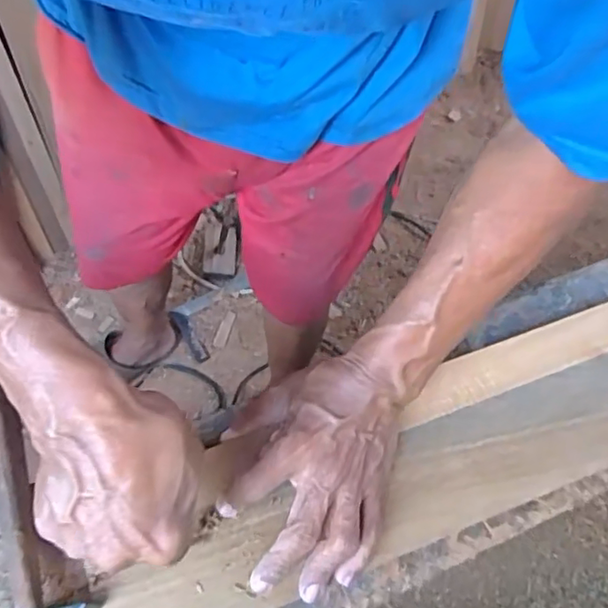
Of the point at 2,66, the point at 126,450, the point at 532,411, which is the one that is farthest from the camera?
the point at 2,66

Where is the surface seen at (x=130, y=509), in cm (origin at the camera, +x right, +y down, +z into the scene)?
(-9.2, 10.8, 29.9)

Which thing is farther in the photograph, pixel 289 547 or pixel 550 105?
pixel 289 547

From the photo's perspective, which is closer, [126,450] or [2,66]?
[126,450]

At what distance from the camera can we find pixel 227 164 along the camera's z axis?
0.59 metres

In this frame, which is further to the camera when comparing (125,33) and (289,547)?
(125,33)

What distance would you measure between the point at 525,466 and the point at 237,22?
1.201ft

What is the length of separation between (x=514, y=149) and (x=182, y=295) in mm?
927

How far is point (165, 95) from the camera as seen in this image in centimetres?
52.3

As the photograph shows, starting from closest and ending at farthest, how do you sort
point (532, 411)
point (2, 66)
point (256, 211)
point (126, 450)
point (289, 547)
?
point (126, 450)
point (289, 547)
point (532, 411)
point (256, 211)
point (2, 66)

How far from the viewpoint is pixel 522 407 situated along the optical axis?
476 millimetres

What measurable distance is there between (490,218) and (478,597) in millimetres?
710

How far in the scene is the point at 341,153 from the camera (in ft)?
1.88

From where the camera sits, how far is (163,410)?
1.031 feet

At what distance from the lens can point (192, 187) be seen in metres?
0.63

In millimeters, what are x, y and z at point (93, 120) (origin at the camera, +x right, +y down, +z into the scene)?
(-213, -183, 580)

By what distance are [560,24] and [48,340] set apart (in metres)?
0.29

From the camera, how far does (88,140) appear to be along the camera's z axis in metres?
0.60

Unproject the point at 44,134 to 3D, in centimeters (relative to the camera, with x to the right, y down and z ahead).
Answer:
(-46.6, -30.1, 102.8)

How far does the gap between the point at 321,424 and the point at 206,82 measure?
30.3cm

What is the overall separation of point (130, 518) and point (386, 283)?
3.406 ft

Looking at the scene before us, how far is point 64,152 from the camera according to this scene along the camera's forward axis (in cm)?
63.3

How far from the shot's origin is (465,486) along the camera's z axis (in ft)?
1.43
